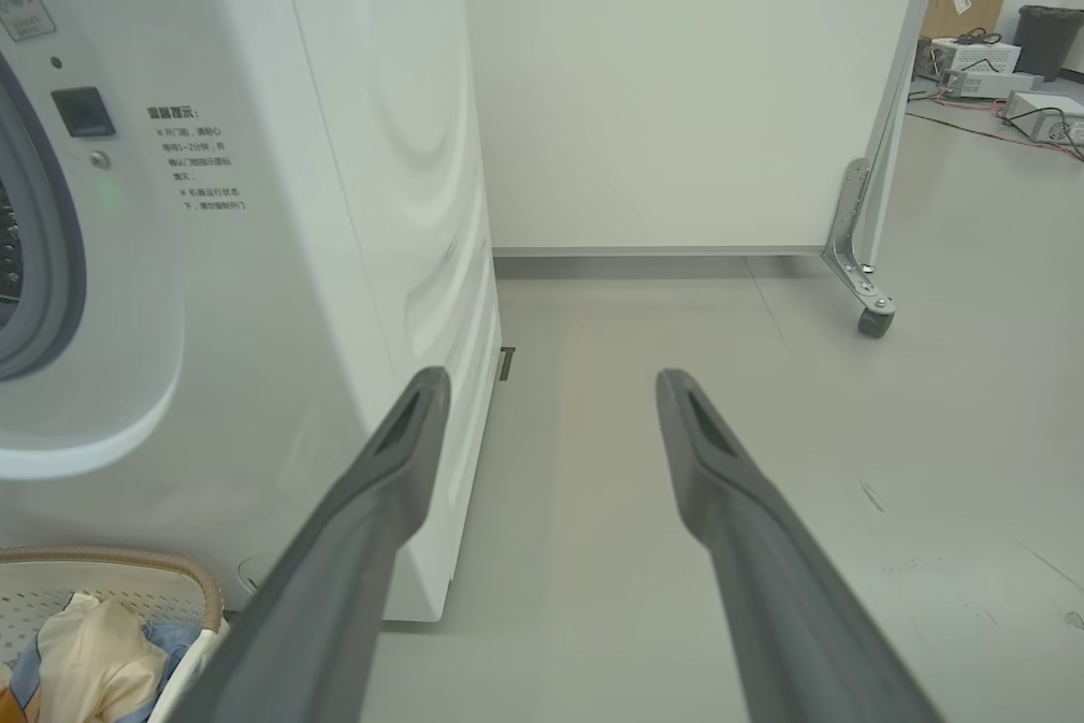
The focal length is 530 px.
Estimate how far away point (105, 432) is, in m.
0.349
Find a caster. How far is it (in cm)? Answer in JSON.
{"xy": [873, 321], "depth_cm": 79.0}
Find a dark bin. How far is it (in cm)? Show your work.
Pixel: (1045, 31)
Edges: (1014, 35), (1070, 46)
Apparent size = sqrt((1070 - 1014)^2 + (46 - 35)^2) = 57 px
Physical size: about 23.0 cm
Depth = focal length * physical size / apparent size = 530 * 23.0 / 57 = 213.9 cm
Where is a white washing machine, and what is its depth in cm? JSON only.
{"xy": [168, 237], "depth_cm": 24.4}
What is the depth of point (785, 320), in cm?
85.1
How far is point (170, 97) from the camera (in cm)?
20.7
